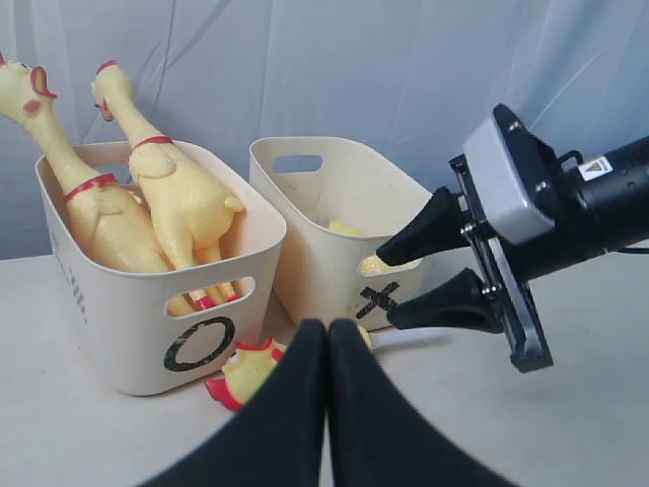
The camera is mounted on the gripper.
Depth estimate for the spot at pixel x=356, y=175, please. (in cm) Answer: ~69.1cm
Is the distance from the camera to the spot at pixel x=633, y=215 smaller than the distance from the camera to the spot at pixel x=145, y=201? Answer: yes
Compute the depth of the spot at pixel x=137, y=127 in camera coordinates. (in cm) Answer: ~54.8cm
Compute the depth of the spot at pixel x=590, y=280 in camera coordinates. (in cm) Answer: ~76.6cm
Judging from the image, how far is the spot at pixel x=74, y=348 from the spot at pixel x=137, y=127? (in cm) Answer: ~23.6cm
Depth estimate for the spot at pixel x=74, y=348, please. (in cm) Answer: ~47.7cm
